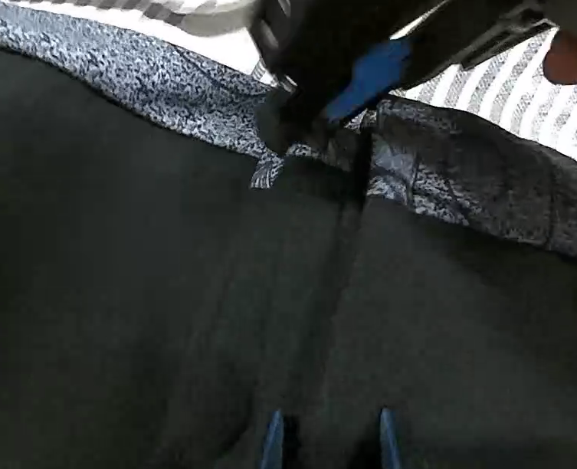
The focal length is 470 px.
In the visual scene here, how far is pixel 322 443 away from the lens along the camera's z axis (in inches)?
4.74

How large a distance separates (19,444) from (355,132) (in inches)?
6.27

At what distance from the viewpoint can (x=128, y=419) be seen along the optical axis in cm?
13.6

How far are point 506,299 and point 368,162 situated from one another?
0.225 ft

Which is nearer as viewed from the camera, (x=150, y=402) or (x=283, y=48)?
(x=283, y=48)

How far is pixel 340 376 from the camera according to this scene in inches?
5.14

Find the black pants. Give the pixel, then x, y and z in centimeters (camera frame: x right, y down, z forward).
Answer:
(35, 263), at (-8.8, 0.8, 15.0)

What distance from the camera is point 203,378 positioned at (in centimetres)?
14.4

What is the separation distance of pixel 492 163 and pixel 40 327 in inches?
6.47

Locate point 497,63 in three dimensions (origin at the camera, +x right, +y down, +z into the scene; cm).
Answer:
(11.6, -10.0, 24.3)

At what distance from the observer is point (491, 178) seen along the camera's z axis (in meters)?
0.15

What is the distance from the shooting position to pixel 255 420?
135mm

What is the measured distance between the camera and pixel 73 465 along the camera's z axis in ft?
0.41

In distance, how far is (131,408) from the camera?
13.7cm

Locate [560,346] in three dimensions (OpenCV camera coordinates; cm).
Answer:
(9.2, 3.6, 14.1)

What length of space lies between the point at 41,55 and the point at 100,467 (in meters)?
0.15

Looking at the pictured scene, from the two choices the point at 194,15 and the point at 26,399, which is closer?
the point at 26,399

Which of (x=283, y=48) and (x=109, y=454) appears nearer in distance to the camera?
(x=283, y=48)
